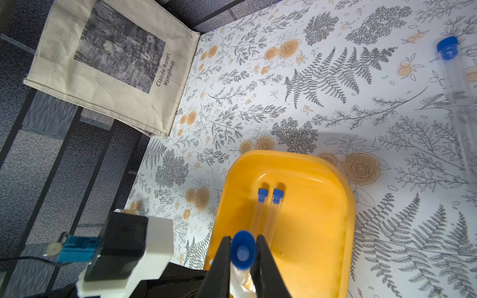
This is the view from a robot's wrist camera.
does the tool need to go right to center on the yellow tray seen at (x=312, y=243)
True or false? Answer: True
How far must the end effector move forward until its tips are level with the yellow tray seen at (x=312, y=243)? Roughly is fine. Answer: 0.08 metres
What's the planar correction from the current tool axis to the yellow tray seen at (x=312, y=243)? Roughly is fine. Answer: Right by 0.09 metres, down by 0.11 metres
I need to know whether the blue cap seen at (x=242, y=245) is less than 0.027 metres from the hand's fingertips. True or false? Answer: True
